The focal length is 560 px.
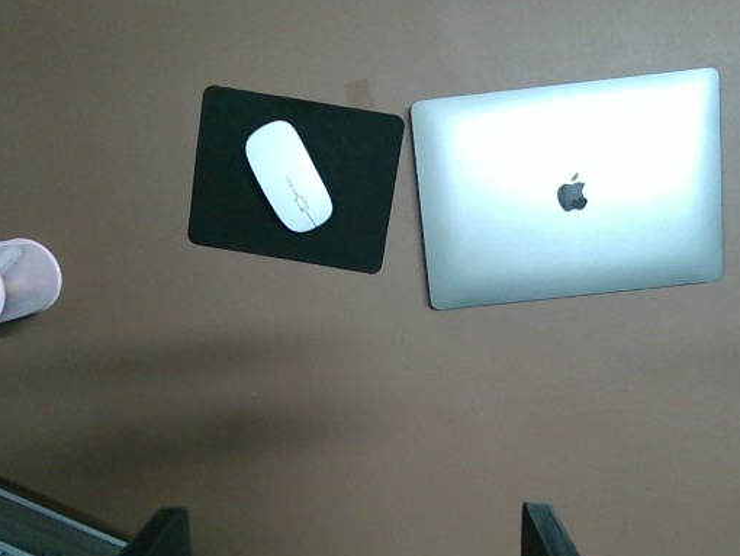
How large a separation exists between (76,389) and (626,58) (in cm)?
67.8

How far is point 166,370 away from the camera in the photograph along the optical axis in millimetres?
623

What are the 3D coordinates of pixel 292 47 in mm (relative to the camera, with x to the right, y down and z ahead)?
(-77, -229, 574)

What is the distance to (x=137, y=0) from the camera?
580mm

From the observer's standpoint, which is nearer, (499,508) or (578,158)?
(578,158)

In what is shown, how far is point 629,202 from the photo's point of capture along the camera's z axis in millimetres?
561

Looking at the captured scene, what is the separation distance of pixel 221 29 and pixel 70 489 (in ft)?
1.755

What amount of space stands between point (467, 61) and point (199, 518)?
57.8cm

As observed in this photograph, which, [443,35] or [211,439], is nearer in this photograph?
[443,35]

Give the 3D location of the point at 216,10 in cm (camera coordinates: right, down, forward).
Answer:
(-15.1, -26.5, 57.6)

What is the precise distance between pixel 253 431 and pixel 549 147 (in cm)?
43.7

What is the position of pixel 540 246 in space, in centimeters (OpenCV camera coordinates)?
(17.5, -3.2, 57.2)

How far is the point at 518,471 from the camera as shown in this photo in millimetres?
607

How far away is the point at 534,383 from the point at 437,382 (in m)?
0.105

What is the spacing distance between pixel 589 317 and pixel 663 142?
189 millimetres

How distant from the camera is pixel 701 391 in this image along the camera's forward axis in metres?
0.582

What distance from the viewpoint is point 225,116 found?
1.922ft

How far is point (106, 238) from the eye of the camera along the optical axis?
611 mm

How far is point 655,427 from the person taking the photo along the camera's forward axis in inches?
23.23

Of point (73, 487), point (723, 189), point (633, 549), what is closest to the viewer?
point (723, 189)

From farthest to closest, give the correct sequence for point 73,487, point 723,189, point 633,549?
point 73,487, point 633,549, point 723,189

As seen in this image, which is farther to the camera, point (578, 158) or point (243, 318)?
point (243, 318)

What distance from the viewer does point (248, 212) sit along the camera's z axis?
23.45 inches
